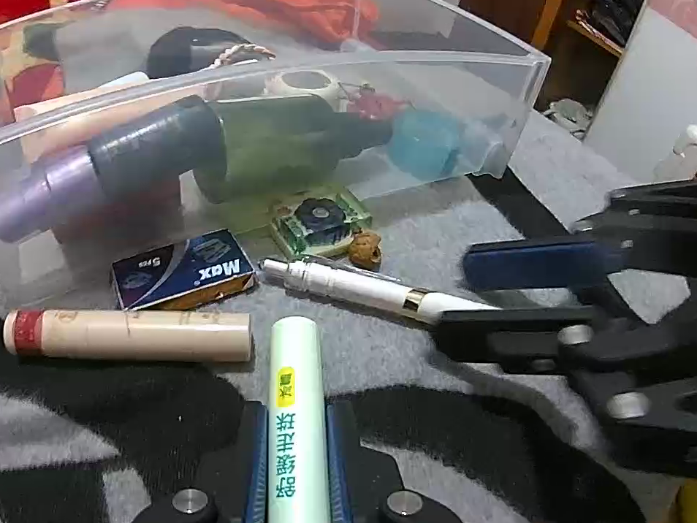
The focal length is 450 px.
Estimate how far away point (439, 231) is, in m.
0.19
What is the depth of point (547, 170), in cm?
24.3
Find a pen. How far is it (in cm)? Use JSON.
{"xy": [351, 285], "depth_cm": 15.5}
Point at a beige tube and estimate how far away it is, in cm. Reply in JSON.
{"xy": [132, 336], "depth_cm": 12.9}
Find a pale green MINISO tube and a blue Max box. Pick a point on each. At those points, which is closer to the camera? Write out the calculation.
Pale green MINISO tube: at (298, 489), depth ≈ 9.8 cm
Blue Max box: at (183, 270), depth ≈ 15.4 cm
Depths: 9.8 < 15.4
Closer to the camera: pale green MINISO tube
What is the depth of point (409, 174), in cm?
20.1
